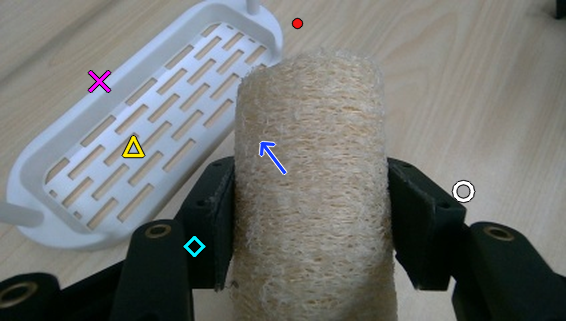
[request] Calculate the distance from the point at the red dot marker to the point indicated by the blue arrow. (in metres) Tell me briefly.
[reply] Straight line: 0.152 m.
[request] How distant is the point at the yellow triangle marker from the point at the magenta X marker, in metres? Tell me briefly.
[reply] Straight line: 0.051 m.
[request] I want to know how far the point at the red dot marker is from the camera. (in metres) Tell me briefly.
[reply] Roughly 0.193 m from the viewpoint.
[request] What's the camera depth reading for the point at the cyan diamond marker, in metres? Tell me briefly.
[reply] That's 0.066 m.
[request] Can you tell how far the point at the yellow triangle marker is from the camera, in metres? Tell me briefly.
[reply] The depth is 0.155 m.
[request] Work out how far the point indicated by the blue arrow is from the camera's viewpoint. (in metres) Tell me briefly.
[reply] It's roughly 0.069 m from the lens.
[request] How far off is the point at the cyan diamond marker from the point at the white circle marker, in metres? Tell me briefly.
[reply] 0.149 m
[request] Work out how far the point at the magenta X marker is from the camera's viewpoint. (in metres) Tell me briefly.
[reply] That's 0.170 m.
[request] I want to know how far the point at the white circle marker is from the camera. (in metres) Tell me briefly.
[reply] The point at the white circle marker sits about 0.157 m away.
